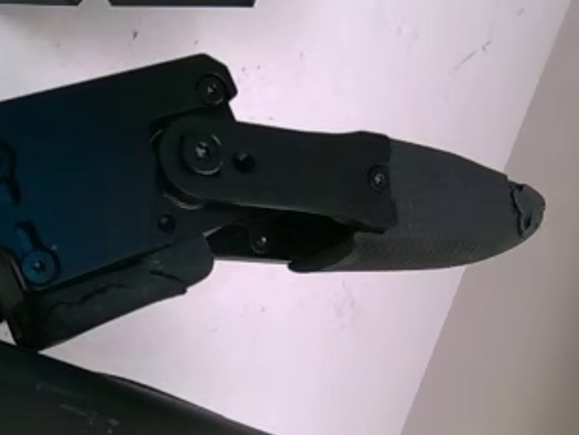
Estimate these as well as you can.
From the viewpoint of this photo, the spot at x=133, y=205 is 8.1 cm away.
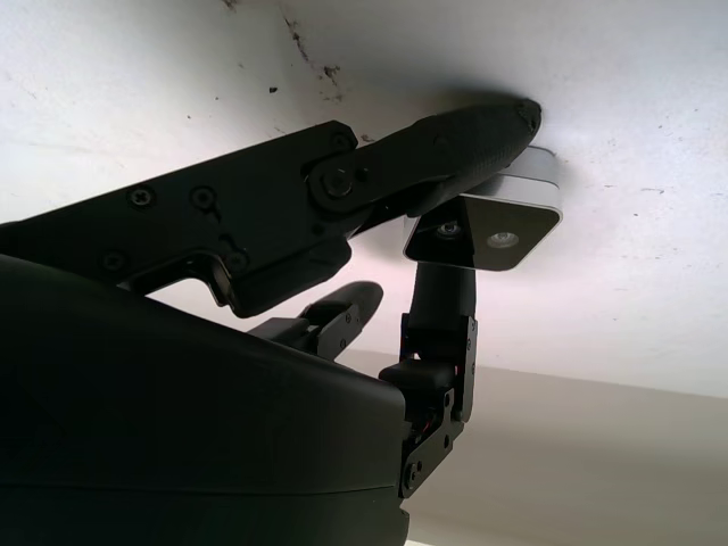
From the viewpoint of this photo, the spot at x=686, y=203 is 14.8 cm away.
